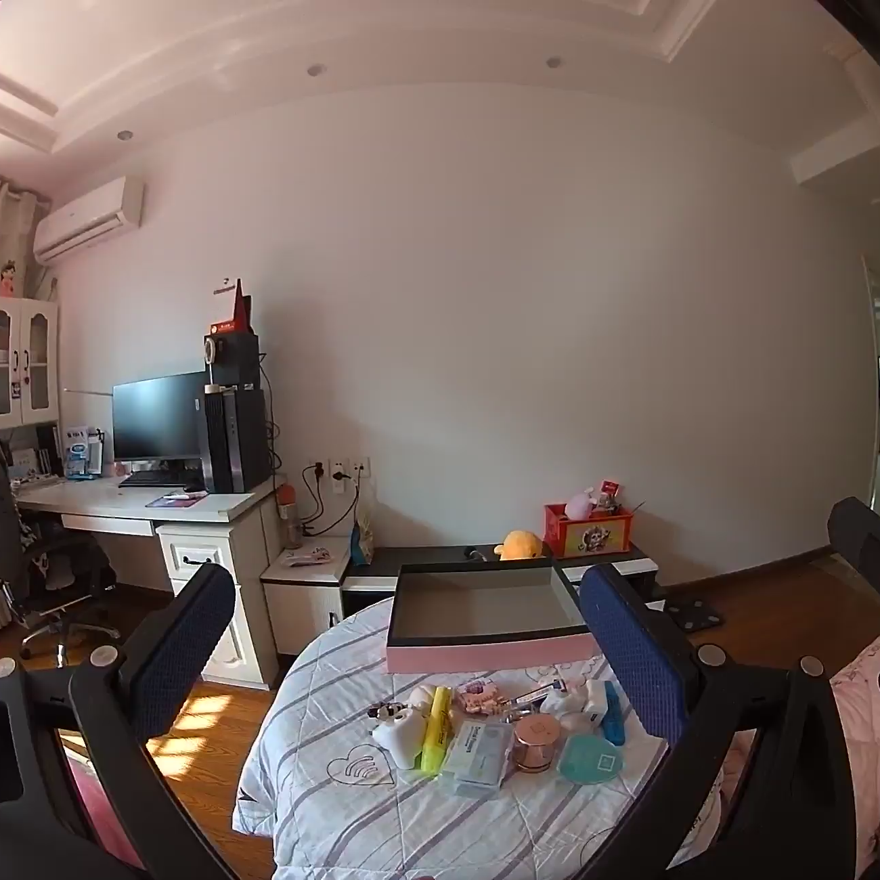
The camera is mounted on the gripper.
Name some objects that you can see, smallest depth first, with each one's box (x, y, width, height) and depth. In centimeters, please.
- rose gold round jar: [514, 713, 47, 60]; 31.1 cm
- yellow tube: [420, 686, 31, 90]; 34.5 cm
- pink and black box: [385, 558, 215, 116]; 61.4 cm
- orange plush toy: [494, 530, 49, 31]; 141.6 cm
- red toy box: [544, 504, 90, 54]; 146.0 cm
- black computer monitor: [112, 372, 94, 89]; 156.1 cm

